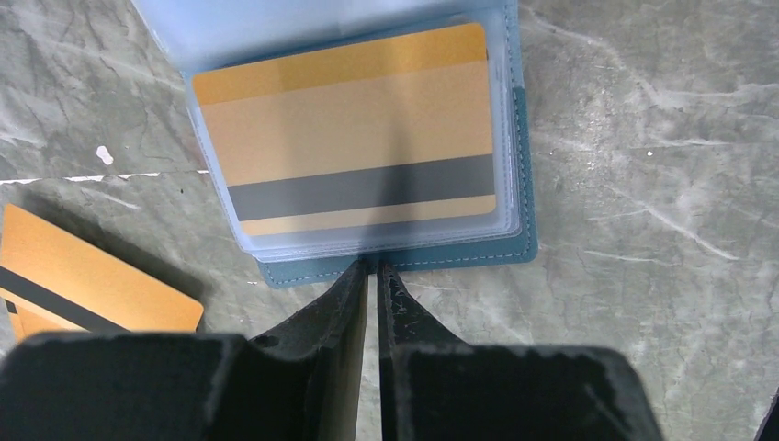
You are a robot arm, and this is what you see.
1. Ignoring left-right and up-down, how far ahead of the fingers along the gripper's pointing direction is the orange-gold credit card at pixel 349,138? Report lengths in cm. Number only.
1.5
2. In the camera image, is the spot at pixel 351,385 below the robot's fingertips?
yes
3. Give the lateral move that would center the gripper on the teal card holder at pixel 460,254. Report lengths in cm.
right by 3.2
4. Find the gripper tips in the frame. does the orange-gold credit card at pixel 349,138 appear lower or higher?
higher
